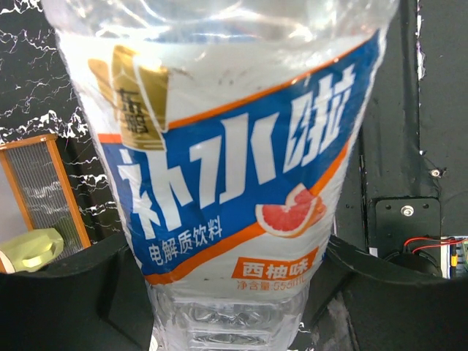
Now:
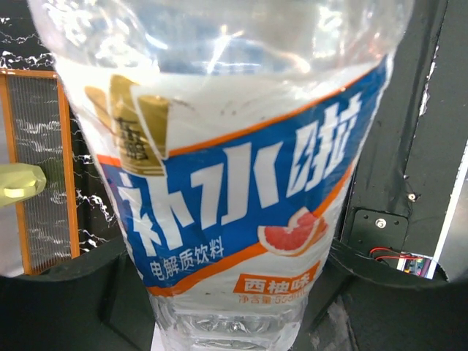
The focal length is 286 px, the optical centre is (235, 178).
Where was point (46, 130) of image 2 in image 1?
[50, 192]
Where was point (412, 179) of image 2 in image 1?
[431, 153]
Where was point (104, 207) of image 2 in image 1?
hidden
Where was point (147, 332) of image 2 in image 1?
on the gripper
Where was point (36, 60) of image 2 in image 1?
[25, 128]
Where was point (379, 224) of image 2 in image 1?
[405, 212]
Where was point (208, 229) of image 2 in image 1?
moved
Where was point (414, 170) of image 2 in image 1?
[431, 143]
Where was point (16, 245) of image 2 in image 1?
hidden
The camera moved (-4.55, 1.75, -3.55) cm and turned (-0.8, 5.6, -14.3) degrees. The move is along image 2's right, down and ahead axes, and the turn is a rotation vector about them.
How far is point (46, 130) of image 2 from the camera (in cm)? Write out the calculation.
In image 1: (50, 192)
Lens distortion: small
Without the rotation = (50, 192) rotated by (0.8, -5.6, 14.3) degrees = (11, 136)
Shift in x = 11 - 46 = -35 px
Pixels from centre = 11 - 235 = -224 px
Depth = (focal length * move right - pixels from centre * move ahead) / shift = (286 * (-4.55) - (-224) * (-3.55)) / (-35) = (-1301.3 - 795.2) / (-35) = -2096.5 / (-35) = 59.9 cm
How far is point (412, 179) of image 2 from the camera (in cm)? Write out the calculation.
In image 1: (431, 153)
Lens distortion: small
Without the rotation = (431, 153) rotated by (0.8, -5.6, 14.3) degrees = (393, 194)
Shift in x = 393 - 412 = -19 px
Pixels from centre = 393 - 235 = 158 px
Depth = (focal length * move right - pixels from centre * move ahead) / shift = (286 * (-4.55) - 158 * (-3.55)) / (-19) = (-1301.3 - (-560.9)) / (-19) = -740.4 / (-19) = 39.0 cm
